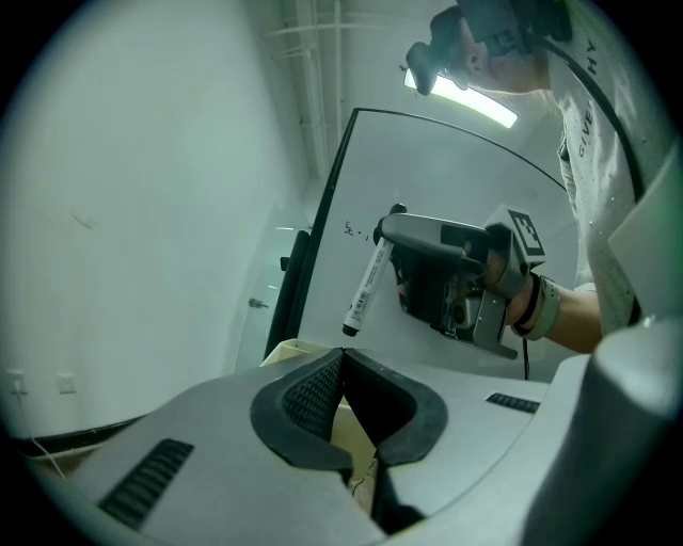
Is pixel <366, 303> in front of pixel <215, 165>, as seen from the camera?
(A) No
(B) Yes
(B)
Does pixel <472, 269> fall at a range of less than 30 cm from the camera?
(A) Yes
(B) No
(A)
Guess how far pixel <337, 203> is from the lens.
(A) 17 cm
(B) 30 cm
(B)
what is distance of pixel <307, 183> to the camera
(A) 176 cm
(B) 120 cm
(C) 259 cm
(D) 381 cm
(C)
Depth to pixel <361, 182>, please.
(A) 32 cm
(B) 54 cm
(A)
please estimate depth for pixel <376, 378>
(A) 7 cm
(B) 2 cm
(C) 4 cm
(A)
